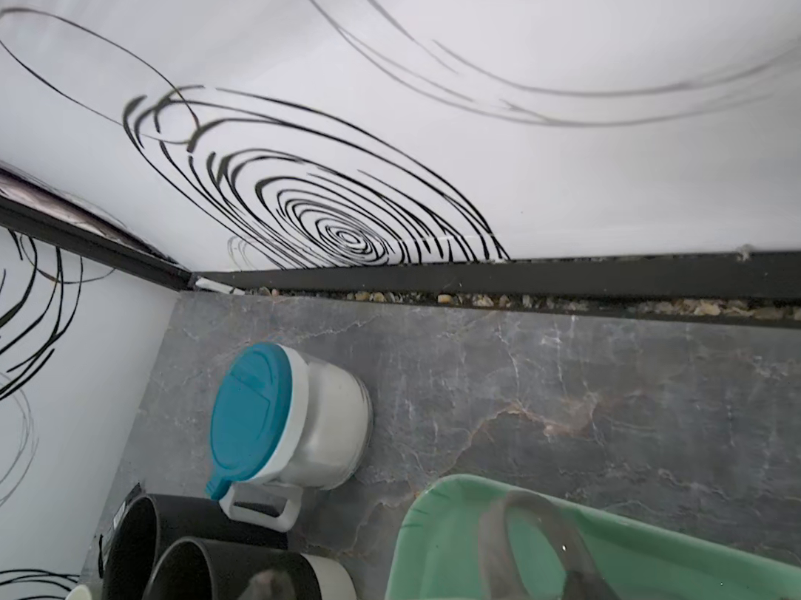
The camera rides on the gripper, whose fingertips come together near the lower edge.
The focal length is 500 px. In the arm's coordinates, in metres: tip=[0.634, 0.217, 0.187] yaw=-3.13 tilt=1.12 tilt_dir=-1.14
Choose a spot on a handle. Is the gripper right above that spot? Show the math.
Handle: at (276, 491)
Going straight down, the gripper lands at: (543, 598)
Offset right in the picture: about -0.232 m
Offset up in the picture: about 0.064 m
Picture right, in the arm's axes = (cos(yaw), sin(yaw)) = (cos(-3.13), sin(-3.13)) = (-1.000, -0.012)
Picture up, in the arm's axes = (-sin(yaw), cos(yaw)) = (0.012, -1.000)
Move = offset right * picture right + offset up * picture up = -0.232 * (-1.000, -0.012) + 0.064 * (0.012, -1.000) = (0.233, -0.061) m
Target = tip + move = (0.634, 0.217) + (0.233, -0.061) = (0.867, 0.156) m
Distance to move = sqrt(0.233^2 + (-0.061)^2) = 0.241 m
Lined up (within 0.02 m)? 0.241 >= 0.02, so no
